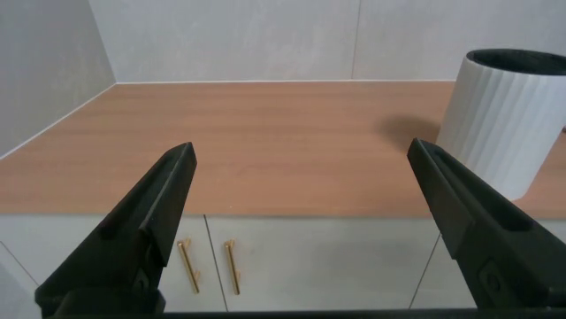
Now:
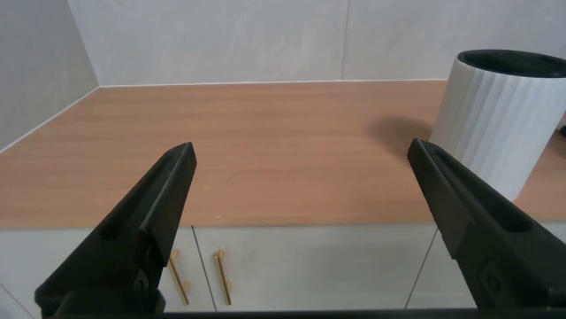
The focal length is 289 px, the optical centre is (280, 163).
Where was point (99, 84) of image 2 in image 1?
[116, 81]
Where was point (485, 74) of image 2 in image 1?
[493, 72]
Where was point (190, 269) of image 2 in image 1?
[201, 259]
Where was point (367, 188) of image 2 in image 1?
[375, 183]
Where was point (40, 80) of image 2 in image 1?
[61, 75]
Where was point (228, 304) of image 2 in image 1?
[237, 294]
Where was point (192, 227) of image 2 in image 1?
[204, 216]
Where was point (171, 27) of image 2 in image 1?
[185, 26]
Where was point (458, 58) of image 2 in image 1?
[467, 56]
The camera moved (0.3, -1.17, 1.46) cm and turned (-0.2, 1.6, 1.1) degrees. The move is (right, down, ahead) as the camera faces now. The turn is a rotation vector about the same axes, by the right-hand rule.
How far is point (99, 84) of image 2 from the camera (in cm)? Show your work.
In image 1: (116, 81)
Lens distortion: small
Without the rotation = (116, 81) rotated by (0.2, -1.6, -1.1) degrees = (103, 82)
Parallax in x = 103 - 99 = 4 px, too small to triangulate
Depth by eye ≈ 90.4 cm
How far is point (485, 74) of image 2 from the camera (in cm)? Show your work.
In image 1: (493, 72)
Lens distortion: small
Without the rotation = (493, 72) rotated by (0.2, -1.6, -1.1) degrees = (479, 69)
Parallax in x = 479 - 485 = -6 px, too small to triangulate
Depth by eye ≈ 36.3 cm
